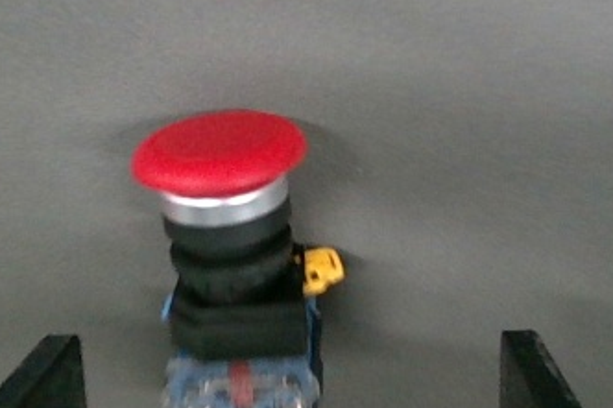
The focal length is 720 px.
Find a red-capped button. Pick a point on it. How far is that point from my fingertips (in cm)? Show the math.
Where the fingertips would meet: pixel (294, 380), depth ≈ 16.4 cm
Red-capped button: pixel (226, 152), depth ≈ 15.4 cm
Forward = object depth - fingertip depth = 15.4 - 16.4 = -1.0 cm
Right of the fingertips ≈ -1.4 cm
Down from the fingertips ≈ -5.3 cm
Distance = √(forward² + right² + down²) = √((-1.0)² + (-1.4)² + (-5.3)²) = 5.6 cm
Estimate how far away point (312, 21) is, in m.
0.17
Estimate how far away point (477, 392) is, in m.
0.20
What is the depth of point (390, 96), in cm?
17.5
